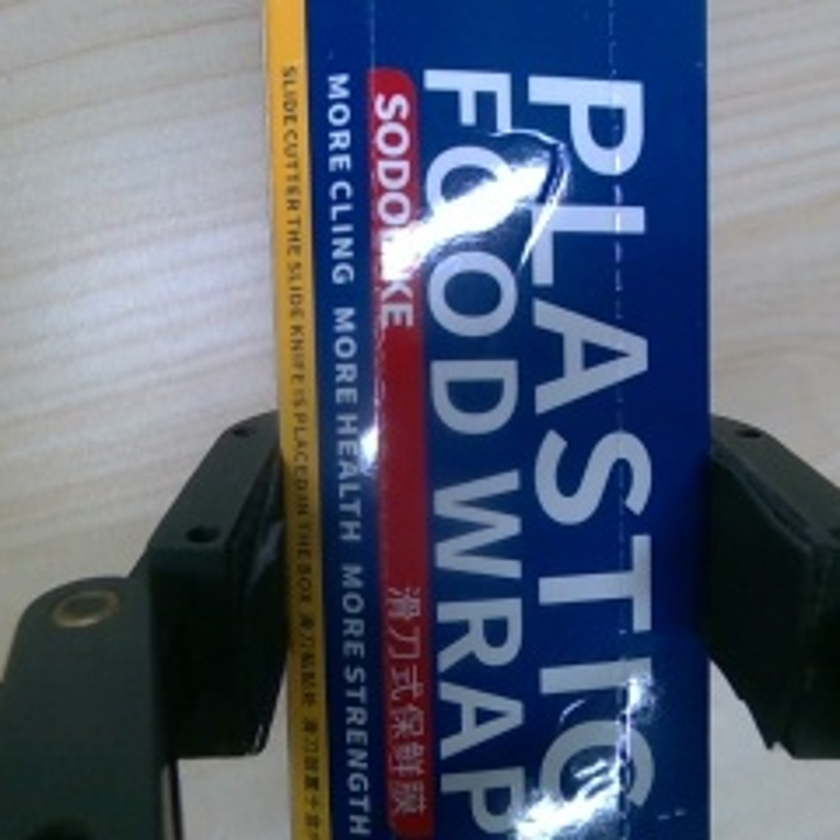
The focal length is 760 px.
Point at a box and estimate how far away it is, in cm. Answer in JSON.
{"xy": [488, 127], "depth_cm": 8.4}
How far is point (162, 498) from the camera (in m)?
0.158
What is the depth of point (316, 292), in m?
0.084
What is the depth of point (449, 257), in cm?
8.5
